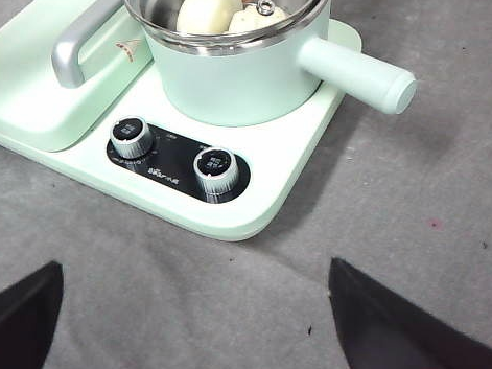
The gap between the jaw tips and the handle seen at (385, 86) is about 23.9 cm.
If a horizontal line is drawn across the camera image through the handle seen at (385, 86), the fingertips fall below it.
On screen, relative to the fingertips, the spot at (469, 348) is lower.
